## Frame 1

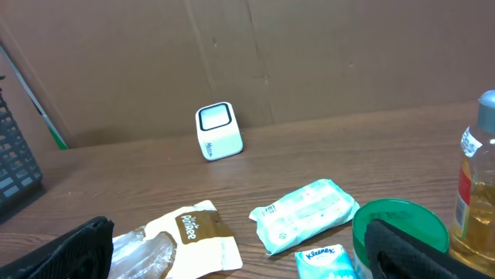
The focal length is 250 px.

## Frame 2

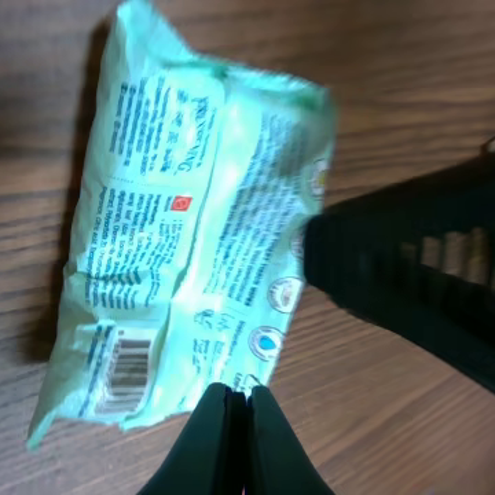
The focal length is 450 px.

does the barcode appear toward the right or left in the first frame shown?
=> right
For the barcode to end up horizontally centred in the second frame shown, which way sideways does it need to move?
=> right
